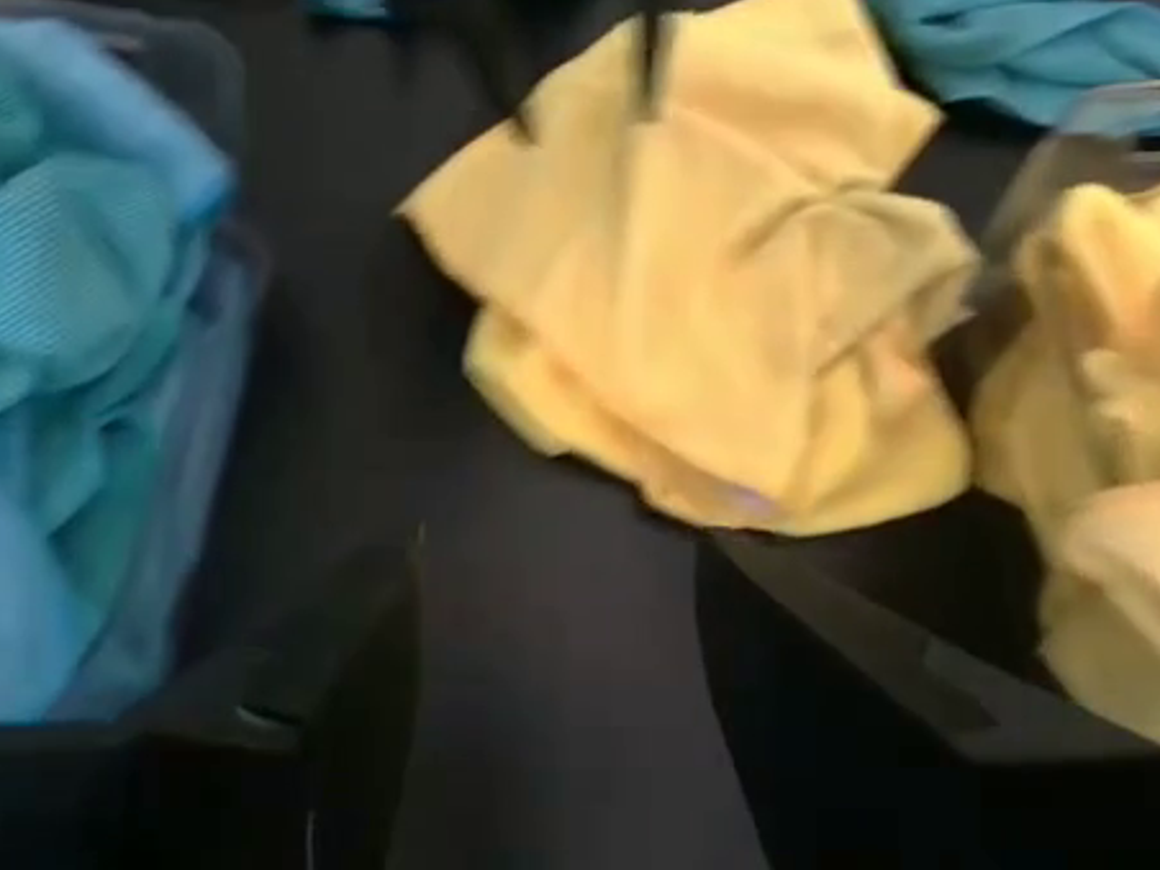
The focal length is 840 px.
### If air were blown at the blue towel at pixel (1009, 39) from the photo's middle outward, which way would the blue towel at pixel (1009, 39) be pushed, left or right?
Right

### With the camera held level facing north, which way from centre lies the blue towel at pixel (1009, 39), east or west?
East

